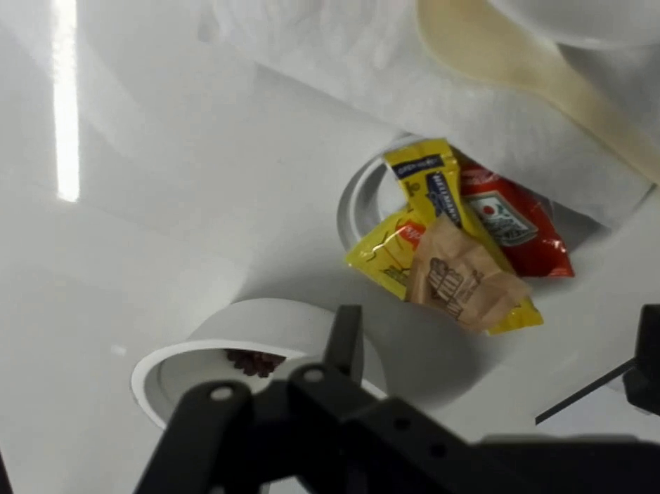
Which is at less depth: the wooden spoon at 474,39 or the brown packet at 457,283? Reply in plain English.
Closer: the wooden spoon

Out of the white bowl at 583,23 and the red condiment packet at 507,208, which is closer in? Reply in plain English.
The white bowl, by the look of it.

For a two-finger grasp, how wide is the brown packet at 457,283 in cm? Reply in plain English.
I'd put it at 4.8 cm.

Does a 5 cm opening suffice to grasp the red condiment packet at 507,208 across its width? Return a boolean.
true

